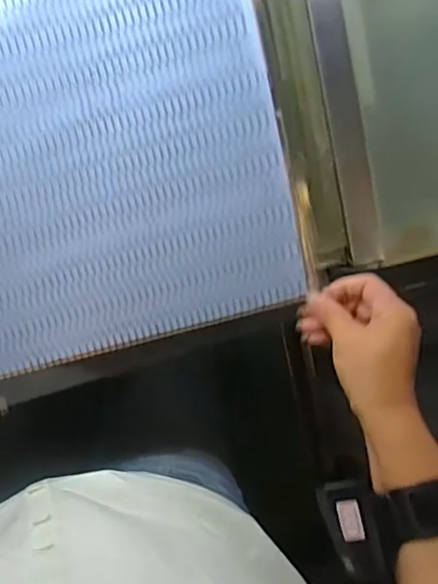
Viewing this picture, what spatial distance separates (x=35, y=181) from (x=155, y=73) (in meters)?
0.137

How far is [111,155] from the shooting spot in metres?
0.483

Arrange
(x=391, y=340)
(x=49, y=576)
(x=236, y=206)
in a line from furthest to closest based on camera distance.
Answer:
(x=236, y=206), (x=391, y=340), (x=49, y=576)

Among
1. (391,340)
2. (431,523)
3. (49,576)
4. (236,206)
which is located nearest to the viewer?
(49,576)

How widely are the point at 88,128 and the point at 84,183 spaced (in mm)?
47

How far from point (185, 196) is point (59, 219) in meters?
0.114

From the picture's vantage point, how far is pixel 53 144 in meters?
0.472

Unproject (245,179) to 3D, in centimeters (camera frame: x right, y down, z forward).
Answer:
(1.8, -9.5, 50.1)

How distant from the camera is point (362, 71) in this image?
0.527 metres

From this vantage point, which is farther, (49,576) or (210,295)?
(210,295)

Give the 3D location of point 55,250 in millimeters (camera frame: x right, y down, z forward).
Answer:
(-148, -36, 477)

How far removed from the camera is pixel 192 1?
479 millimetres

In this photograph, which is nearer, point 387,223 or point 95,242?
point 95,242

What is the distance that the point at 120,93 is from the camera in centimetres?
48.1

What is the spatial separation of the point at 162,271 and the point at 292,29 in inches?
9.10

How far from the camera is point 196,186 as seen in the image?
0.498 metres

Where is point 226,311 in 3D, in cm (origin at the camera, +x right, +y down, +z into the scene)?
(0.2, 2.0, 50.7)

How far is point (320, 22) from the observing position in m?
0.512

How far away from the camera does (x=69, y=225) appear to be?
1.571ft

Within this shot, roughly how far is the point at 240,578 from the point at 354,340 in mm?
218

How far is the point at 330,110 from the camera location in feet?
1.691

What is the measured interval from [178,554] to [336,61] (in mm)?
421

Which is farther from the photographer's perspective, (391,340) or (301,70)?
(301,70)
